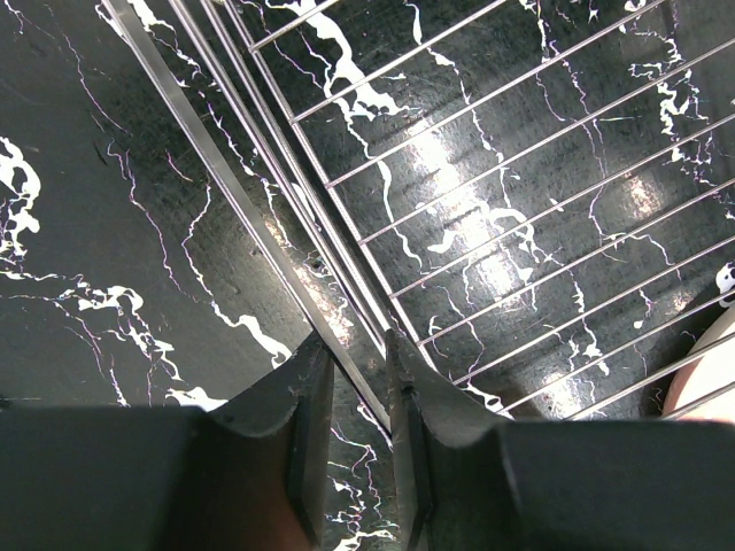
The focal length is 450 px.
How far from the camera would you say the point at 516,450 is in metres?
0.04

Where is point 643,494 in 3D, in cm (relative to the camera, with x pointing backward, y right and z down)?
(-3.1, 1.9, 1.5)

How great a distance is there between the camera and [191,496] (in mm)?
34

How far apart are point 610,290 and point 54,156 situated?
11.45 inches

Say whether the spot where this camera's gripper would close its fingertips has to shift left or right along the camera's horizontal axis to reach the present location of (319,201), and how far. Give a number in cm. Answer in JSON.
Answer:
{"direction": "left", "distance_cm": 2.2}

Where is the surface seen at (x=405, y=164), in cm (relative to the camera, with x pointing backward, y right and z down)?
(-21.7, 1.8, -5.6)

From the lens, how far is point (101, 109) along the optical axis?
7.65 inches

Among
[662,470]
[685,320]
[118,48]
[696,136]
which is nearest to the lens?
[662,470]

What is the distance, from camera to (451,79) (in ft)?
0.68

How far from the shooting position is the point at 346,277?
9.22 inches

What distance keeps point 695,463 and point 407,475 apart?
59mm

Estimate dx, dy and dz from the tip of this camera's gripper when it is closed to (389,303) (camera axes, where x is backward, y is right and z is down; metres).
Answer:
(-0.092, 0.013, -0.006)

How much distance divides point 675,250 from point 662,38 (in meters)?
0.11

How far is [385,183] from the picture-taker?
21.9 centimetres

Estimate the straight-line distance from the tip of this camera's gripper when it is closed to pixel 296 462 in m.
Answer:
0.09

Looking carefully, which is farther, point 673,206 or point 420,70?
point 673,206

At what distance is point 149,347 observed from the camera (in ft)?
0.77

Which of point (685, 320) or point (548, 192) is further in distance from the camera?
point (685, 320)

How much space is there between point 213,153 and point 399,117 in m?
0.09

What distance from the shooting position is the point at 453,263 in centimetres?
23.7

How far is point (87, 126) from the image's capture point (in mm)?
196

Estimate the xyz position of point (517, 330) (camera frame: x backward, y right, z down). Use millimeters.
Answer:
(-256, 85, 29)

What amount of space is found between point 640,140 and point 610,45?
5.0 centimetres

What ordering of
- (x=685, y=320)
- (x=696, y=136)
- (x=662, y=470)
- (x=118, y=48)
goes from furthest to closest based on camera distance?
1. (x=685, y=320)
2. (x=696, y=136)
3. (x=118, y=48)
4. (x=662, y=470)

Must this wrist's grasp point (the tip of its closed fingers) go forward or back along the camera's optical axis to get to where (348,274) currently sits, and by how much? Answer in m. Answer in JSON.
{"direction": "forward", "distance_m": 0.085}

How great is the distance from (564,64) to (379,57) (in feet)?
0.29
